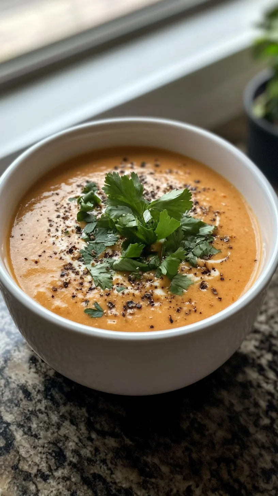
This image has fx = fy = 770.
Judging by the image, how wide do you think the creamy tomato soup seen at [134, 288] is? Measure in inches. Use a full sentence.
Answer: To grasp the creamy tomato soup seen at [134, 288], the gripper must open about 4.5 in.
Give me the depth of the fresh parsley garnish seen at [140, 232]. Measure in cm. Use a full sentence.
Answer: The camera sees the fresh parsley garnish seen at [140, 232] at a depth of 34.7 cm.
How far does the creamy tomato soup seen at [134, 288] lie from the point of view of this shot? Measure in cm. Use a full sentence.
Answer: From where the picture was taken, the creamy tomato soup seen at [134, 288] is about 33.9 cm away.
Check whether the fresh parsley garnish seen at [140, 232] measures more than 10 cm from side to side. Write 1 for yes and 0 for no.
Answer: 0
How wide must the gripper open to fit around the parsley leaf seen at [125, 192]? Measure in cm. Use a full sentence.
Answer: The width across the parsley leaf seen at [125, 192] works out to 1.7 cm.
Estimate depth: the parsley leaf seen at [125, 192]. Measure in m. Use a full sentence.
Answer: Along the camera's viewing axis, the parsley leaf seen at [125, 192] is 0.356 m out.
